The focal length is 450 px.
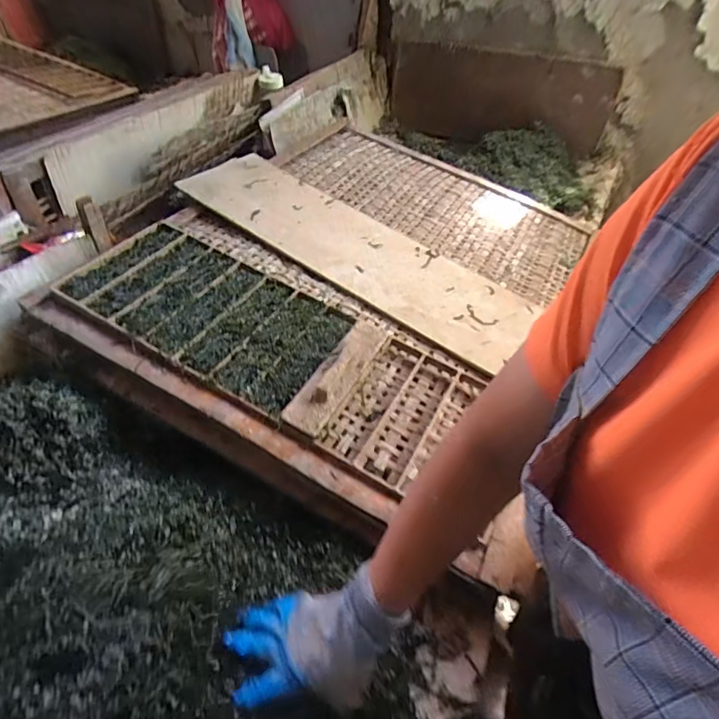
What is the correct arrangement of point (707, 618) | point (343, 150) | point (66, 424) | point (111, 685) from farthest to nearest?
point (343, 150), point (66, 424), point (111, 685), point (707, 618)

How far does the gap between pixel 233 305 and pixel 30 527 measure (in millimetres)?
383

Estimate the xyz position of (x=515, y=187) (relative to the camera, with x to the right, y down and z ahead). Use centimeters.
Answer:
(45.7, -50.3, 132.6)

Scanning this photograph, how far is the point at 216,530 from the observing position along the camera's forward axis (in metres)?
0.537

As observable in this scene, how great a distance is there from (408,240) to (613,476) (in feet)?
2.673

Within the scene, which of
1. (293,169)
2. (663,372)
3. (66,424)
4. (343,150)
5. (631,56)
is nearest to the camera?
(663,372)

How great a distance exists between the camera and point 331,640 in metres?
0.425

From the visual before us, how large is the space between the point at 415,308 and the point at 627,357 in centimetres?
58.8

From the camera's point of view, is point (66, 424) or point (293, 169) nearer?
point (66, 424)

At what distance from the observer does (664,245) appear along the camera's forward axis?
0.218 m

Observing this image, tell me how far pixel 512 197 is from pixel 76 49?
72.26 inches

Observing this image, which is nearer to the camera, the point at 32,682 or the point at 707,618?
the point at 707,618

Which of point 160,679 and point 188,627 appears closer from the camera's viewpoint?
point 160,679

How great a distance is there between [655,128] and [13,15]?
8.013ft

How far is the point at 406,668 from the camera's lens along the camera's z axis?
505mm

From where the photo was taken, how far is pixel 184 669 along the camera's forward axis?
1.280 feet

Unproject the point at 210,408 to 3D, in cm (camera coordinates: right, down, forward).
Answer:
(-19.8, 6.6, 60.1)

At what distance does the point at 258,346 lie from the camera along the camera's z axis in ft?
2.189

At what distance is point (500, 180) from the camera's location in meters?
1.346

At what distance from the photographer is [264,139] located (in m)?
1.161

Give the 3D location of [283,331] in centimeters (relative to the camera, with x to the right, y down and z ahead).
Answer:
(-11.6, -4.4, 69.5)

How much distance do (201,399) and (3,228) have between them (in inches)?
17.42

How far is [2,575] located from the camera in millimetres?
486
